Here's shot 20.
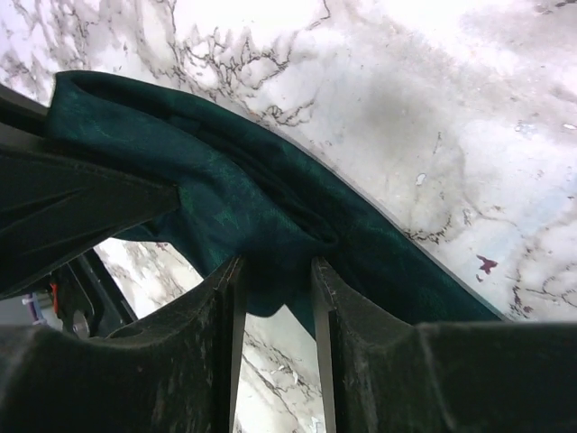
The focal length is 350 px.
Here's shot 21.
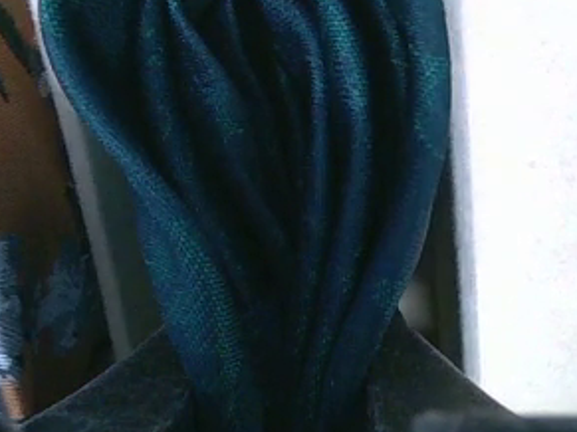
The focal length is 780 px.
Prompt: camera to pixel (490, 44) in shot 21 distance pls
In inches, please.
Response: 6.1

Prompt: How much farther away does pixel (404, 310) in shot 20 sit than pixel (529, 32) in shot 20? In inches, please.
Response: 1.2

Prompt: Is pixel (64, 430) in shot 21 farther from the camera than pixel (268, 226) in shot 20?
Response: Nope

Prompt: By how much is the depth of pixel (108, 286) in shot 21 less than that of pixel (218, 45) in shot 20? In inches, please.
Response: 2.5

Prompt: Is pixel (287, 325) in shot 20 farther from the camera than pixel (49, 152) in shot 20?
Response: Yep

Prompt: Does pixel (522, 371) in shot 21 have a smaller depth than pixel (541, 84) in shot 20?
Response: Nope

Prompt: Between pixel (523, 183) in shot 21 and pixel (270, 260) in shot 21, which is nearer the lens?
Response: pixel (270, 260) in shot 21

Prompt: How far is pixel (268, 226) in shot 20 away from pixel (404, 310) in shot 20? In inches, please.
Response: 2.5

